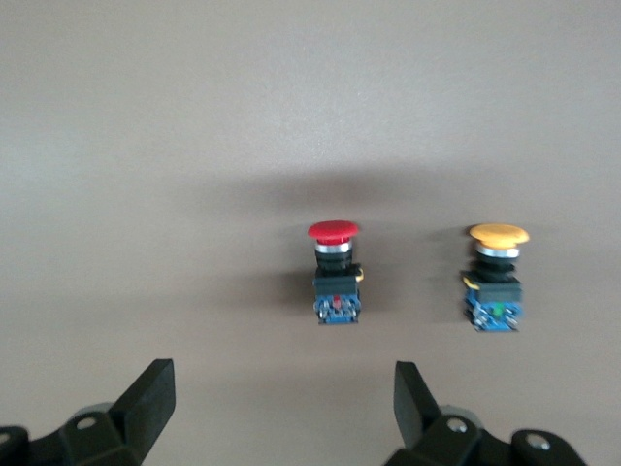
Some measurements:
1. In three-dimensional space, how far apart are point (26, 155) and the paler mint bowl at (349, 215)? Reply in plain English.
There isn't a paler mint bowl in this view.
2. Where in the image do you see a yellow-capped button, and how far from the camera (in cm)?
(497, 277), 28 cm
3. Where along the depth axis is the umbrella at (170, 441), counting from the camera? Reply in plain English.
I don't see the umbrella anywhere in the frame.
